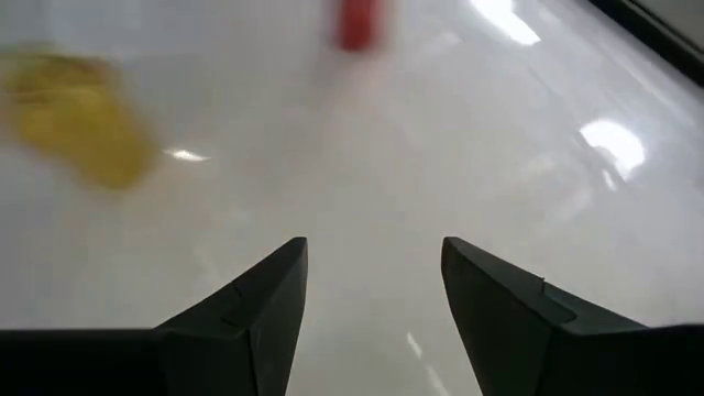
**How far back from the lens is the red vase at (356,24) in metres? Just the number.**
0.321

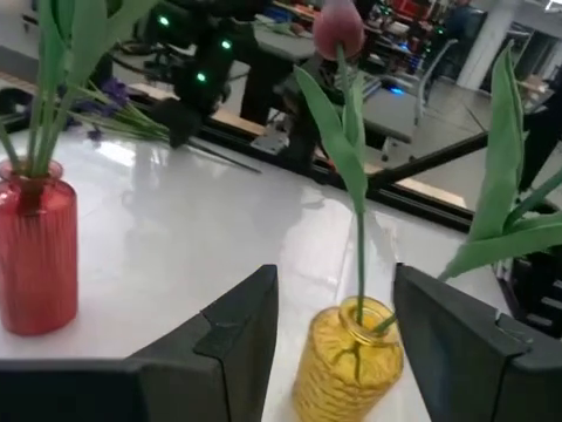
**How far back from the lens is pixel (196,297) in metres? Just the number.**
0.391

